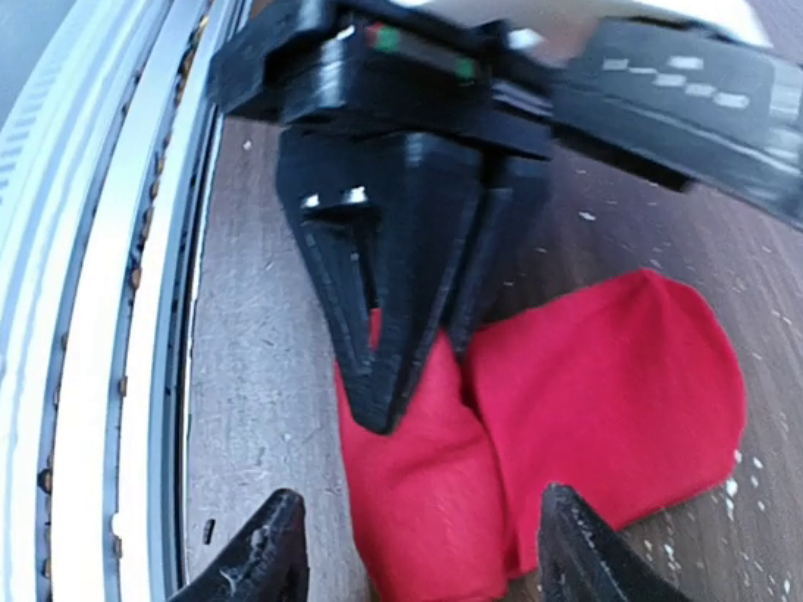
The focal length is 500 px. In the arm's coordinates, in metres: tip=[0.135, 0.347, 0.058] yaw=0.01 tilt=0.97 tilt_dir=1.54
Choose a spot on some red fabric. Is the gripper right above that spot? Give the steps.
Red fabric: at (607, 392)
Spot straight below the gripper: (418, 517)
Offset right in the image ≈ 0.064 m
Offset up in the image ≈ 0.037 m
Image right, in the arm's axes = (cos(yaw), sin(yaw)) = (cos(0.01), sin(0.01)) = (1.000, 0.010)
Image up, in the arm's axes = (-sin(yaw), cos(yaw)) = (-0.010, 1.000)
Move = offset right × image right + offset up × image up = 0.064 × (1.000, 0.010) + 0.037 × (-0.010, 1.000) = (0.064, 0.038) m
Goal = tip + move = (0.135, 0.347) + (0.064, 0.038) = (0.199, 0.385) m
Distance to move = √(0.064² + 0.038²) = 0.074 m
Lined up (within 0.02 m)? 0.074 ≥ 0.02, so no
